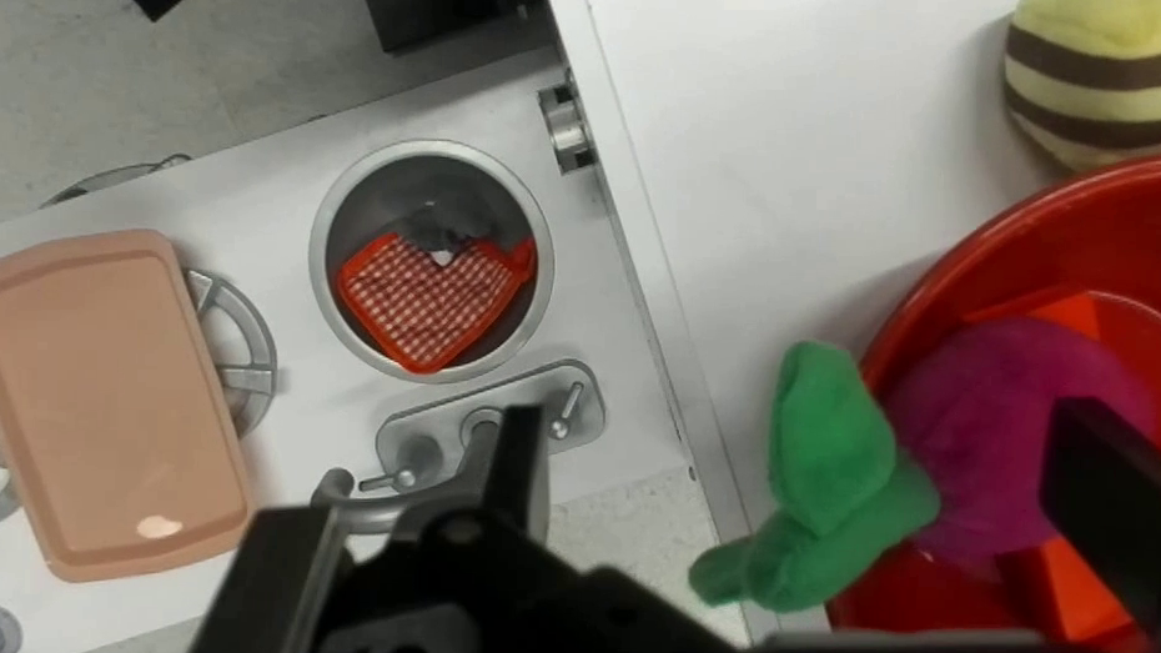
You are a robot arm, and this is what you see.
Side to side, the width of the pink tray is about 151 mm.
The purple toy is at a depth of 190 mm.
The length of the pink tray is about 226 mm.
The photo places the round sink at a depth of 609 mm.
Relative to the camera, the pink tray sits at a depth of 600 mm.
